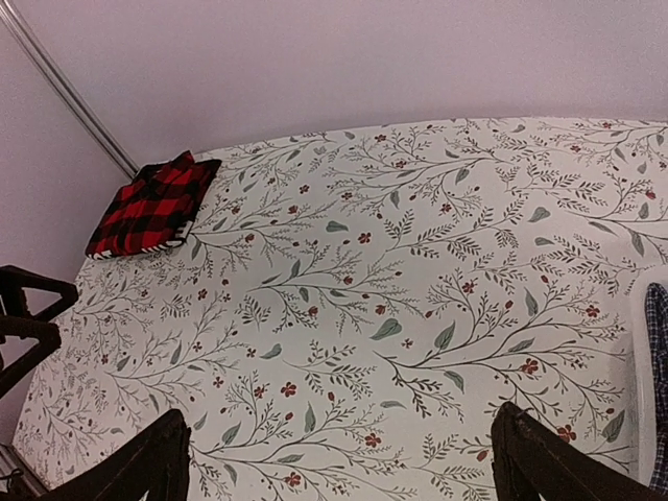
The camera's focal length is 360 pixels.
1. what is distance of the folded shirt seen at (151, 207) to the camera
Close to 57.9 cm.
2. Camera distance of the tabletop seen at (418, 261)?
The depth is 39.4 cm.
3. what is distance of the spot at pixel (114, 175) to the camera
The camera is 76.7 cm from the spot at pixel (114, 175).
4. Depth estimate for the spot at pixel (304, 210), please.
49.9 cm.
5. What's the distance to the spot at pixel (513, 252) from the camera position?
36.1 cm, roughly.
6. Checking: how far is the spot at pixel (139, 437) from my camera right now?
It's roughly 7.3 cm from the lens.
